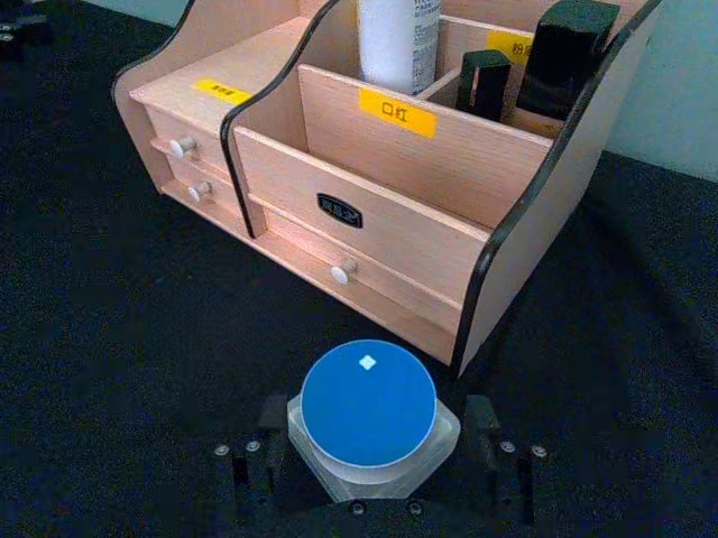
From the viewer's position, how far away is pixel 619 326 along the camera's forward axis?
24.9cm

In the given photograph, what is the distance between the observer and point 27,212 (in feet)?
1.153

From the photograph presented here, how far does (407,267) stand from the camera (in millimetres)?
223

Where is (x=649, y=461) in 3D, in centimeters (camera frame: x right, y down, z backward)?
(13.4, 8.8, -20.1)

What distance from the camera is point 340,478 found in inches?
5.83

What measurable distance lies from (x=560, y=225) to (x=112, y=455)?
293 mm

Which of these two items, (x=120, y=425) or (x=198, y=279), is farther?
(x=198, y=279)

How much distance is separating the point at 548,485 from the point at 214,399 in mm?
173

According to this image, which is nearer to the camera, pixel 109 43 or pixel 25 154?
pixel 25 154

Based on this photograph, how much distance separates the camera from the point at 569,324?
25.1 centimetres

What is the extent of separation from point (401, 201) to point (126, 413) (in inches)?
7.17

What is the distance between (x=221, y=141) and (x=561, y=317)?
0.721 ft

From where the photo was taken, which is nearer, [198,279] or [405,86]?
[405,86]

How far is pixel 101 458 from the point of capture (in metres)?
0.218

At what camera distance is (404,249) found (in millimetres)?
216

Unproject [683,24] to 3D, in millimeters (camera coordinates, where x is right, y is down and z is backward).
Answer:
(225, -169, -301)

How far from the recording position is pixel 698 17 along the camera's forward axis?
295 mm
